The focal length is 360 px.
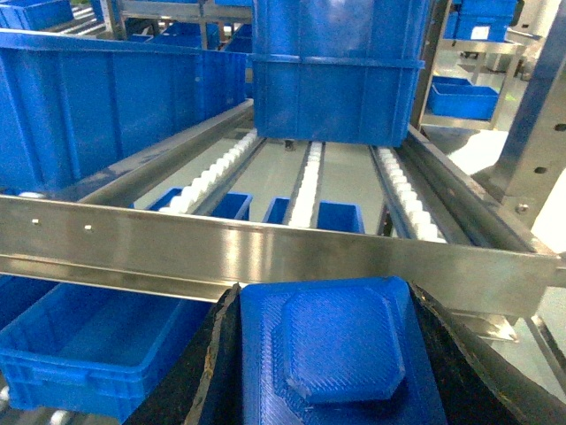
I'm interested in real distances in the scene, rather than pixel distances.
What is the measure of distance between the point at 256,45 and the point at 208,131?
0.195 metres

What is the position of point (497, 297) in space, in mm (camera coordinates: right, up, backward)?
(195, -72, -336)

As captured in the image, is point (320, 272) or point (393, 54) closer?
point (320, 272)

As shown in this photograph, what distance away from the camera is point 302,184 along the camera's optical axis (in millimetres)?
535

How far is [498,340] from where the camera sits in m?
0.344

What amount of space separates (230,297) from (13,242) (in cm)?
40.8

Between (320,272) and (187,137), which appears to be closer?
(320,272)

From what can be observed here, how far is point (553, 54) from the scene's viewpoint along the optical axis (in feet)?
1.140

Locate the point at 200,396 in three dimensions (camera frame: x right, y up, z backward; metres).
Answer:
(-0.016, -0.030, -0.062)

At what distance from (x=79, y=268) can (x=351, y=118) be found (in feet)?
1.858

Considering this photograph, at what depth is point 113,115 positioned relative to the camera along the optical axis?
49.5cm

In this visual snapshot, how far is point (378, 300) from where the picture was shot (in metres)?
0.087

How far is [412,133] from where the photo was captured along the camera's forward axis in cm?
80.0

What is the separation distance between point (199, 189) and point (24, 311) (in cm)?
58.9

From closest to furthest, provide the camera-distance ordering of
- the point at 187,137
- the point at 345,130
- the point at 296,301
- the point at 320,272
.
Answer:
1. the point at 296,301
2. the point at 320,272
3. the point at 187,137
4. the point at 345,130

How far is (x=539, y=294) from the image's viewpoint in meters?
0.327

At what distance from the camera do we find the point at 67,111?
1.341 ft

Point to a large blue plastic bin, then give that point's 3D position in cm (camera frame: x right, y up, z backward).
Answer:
(332,71), at (8.3, 29.7, -70.2)
